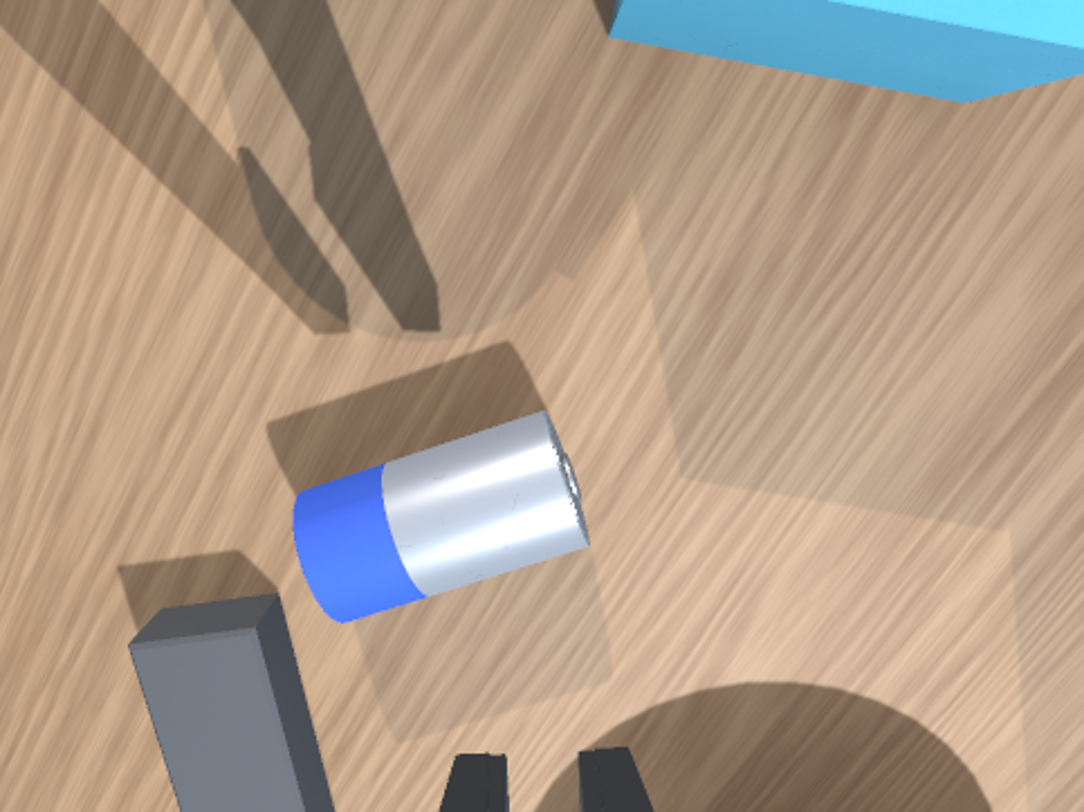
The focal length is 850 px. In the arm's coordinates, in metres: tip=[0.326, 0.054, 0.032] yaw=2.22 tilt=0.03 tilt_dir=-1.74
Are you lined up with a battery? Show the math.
Battery: pixel (438, 519)
Where the gripper would land: (540, 546)
Offset right in the picture ≈ -0.021 m
Offset up in the picture ≈ 0.020 m
Picture right, in the arm's axes = (cos(yaw), sin(yaw)) = (cos(2.22), sin(2.22)) = (-0.605, 0.797)
Picture up, in the arm's axes = (-sin(yaw), cos(yaw)) = (-0.797, -0.605)
Move = offset right × picture right + offset up × picture up = -0.021 × (-0.605, 0.797) + 0.020 × (-0.797, -0.605) = (-0.003, -0.029) m
Target = tip + move = (0.326, 0.054) + (-0.003, -0.029) = (0.323, 0.025) m
Distance to move = √((-0.003)² + (-0.029)²) = 0.029 m
Lined up (within 0.02 m)? 0.029 ≥ 0.02, so no
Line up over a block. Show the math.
Block: pixel (243, 761)
Where the gripper would land: (540, 546)
Offset right in the picture ≈ -0.076 m
Offset up in the picture ≈ -0.047 m
Picture right, in the arm's axes = (cos(yaw), sin(yaw)) = (cos(2.22), sin(2.22)) = (-0.605, 0.797)
Picture up, in the arm's axes = (-sin(yaw), cos(yaw)) = (-0.797, -0.605)
Move = offset right × picture right + offset up × picture up = -0.076 × (-0.605, 0.797) + (-0.047) × (-0.797, -0.605) = (0.083, -0.032) m
Target = tip + move = (0.326, 0.054) + (0.083, -0.032) = (0.409, 0.022) m
Distance to move = √(0.083² + (-0.032)²) = 0.089 m
Lined up already (within 0.02 m)? 0.089 ≥ 0.02, so no
